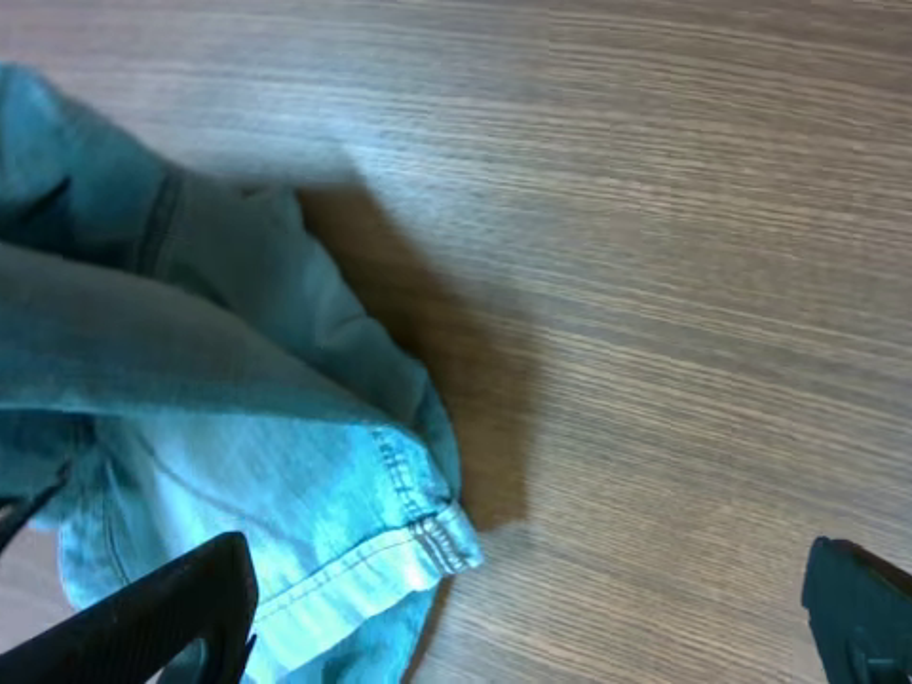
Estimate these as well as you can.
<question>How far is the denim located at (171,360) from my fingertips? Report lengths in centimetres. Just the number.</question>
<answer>16.6</answer>
